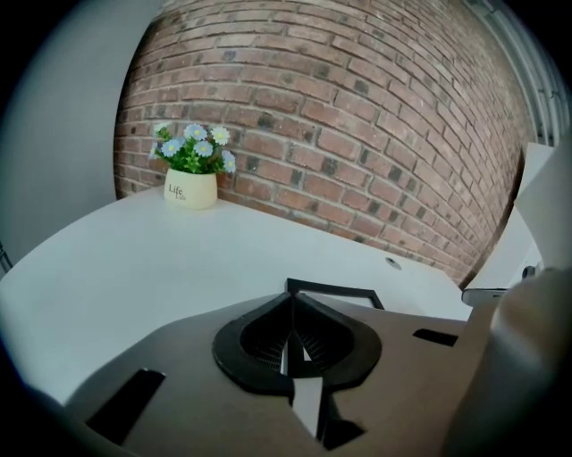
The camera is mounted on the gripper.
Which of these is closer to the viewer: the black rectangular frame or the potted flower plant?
the black rectangular frame
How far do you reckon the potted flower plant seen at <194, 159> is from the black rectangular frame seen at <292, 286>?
27 cm
